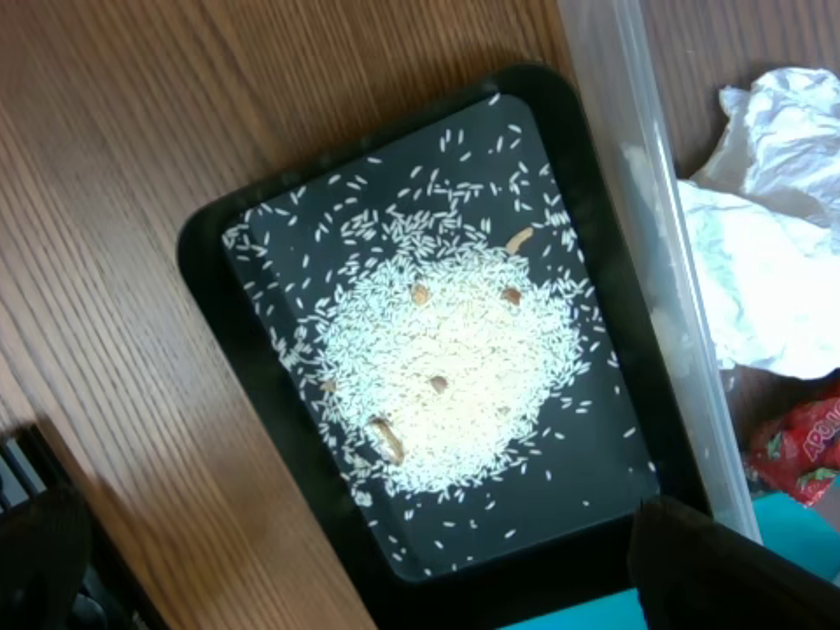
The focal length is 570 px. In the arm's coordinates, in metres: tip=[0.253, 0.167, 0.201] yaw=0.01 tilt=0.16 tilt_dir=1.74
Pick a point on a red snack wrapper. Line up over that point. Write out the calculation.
Red snack wrapper: at (805, 445)
Spot straight below the gripper: (376, 258)
Error right in the picture ~ 0.215 m
Error up in the picture ~ -0.083 m
Picture right, in the arm's axes = (cos(yaw), sin(yaw)) = (cos(0.01), sin(0.01)) = (1.000, 0.010)
Picture up, in the arm's axes = (-sin(yaw), cos(yaw)) = (-0.010, 1.000)
Move = error right * picture right + error up * picture up = 0.215 * (1.000, 0.010) + (-0.083) * (-0.010, 1.000) = (0.216, -0.081) m
New position = tip + move = (0.253, 0.167) + (0.216, -0.081) = (0.469, 0.086) m
Length of the move = sqrt(0.216**2 + (-0.081)**2) = 0.231 m
Lined up already (within 0.02 m)? 0.231 >= 0.02, so no
